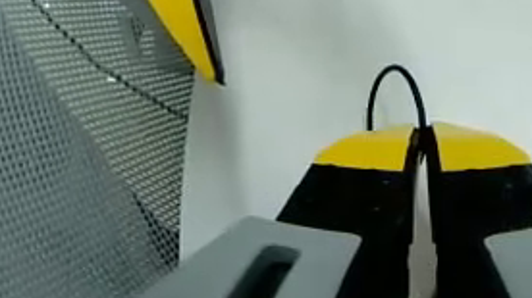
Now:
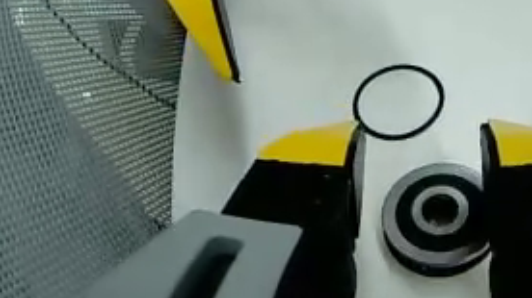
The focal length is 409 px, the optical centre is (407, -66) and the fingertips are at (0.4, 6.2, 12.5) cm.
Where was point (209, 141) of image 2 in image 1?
[212, 156]
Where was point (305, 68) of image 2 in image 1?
[304, 70]
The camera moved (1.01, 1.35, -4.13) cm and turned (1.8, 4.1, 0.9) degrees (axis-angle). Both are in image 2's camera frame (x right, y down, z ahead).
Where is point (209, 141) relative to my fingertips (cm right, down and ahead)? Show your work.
Same point in image 1: (212, 156)
Lens distortion: too large to triangulate
Depth ≈ 16.6 cm
Right of the camera ≈ -9.8 cm
Down from the camera ≈ 10.3 cm
Offset = (right, down, depth) − fingertips = (-9.8, 10.3, 16.6) − (0.4, 6.2, 12.5) = (-10.2, 4.1, 4.1) cm
Between the fingers? no
